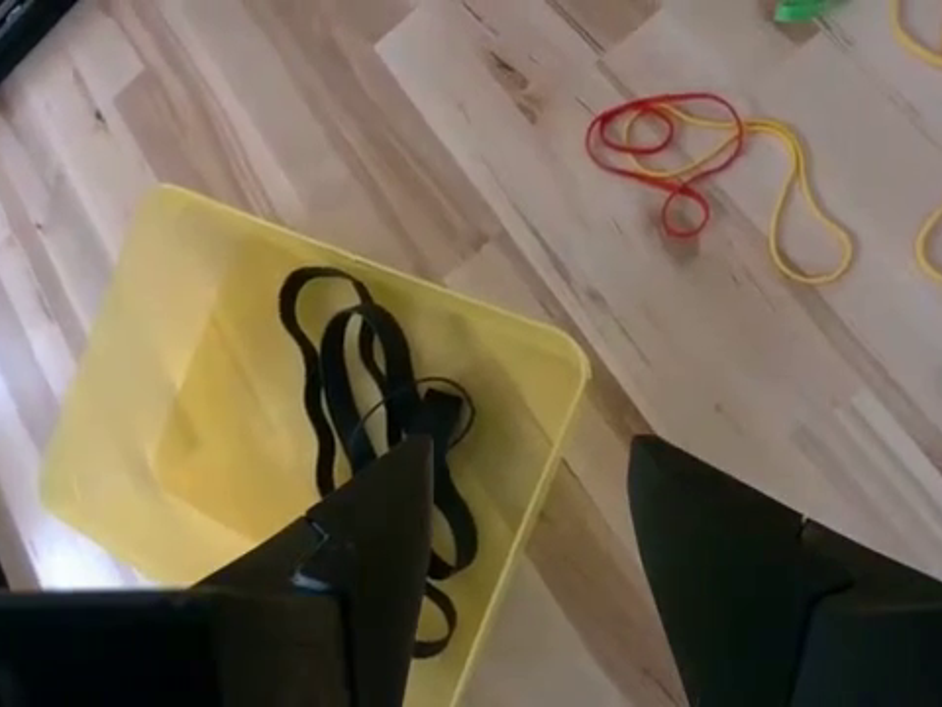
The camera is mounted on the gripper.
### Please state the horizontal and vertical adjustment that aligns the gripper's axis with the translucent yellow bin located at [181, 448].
It's 198 millimetres left and 129 millimetres down in the gripper's frame.

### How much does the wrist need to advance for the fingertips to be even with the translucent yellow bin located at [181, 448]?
Looks like 249 millimetres.

